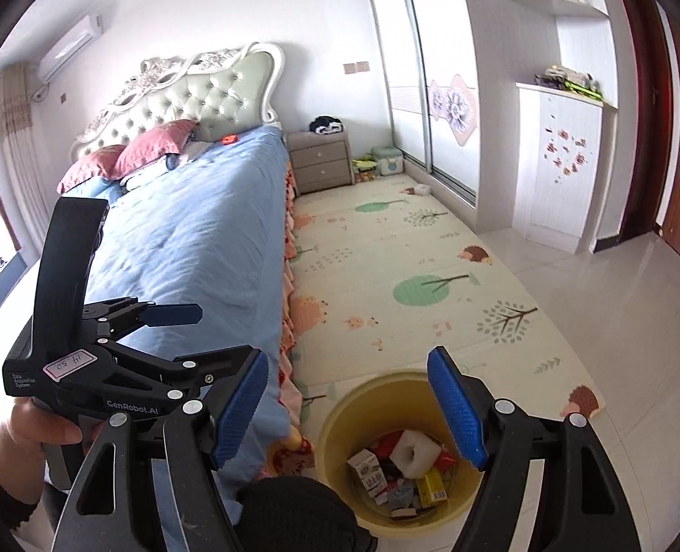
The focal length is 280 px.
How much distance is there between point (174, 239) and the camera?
1.588 ft

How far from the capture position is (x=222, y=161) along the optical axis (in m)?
1.07

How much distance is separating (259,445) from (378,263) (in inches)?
36.35

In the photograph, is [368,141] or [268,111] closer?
[268,111]

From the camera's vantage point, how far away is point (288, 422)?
386 mm

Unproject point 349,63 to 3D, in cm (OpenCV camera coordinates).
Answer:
(6.4, -163.0, 167.1)

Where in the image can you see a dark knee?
(298, 515)

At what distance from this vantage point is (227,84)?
154.0 centimetres

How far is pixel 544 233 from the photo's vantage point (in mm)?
1044

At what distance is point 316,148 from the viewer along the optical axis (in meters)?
1.73

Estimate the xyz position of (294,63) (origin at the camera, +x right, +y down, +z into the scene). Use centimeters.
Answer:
(-35.0, -160.0, 162.1)

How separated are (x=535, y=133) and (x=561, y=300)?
2.268 feet

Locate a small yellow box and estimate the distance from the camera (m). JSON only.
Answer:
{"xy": [433, 488], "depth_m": 0.422}

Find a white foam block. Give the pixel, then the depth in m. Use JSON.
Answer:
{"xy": [415, 450], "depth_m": 0.471}

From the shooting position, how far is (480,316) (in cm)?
83.5

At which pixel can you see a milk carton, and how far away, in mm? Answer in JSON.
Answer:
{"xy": [369, 472], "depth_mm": 467}

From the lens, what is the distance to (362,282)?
1072mm

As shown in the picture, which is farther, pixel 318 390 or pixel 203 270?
pixel 318 390

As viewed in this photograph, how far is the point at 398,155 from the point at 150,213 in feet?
5.74

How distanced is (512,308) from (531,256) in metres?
0.38

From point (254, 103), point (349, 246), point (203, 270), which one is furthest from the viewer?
point (254, 103)
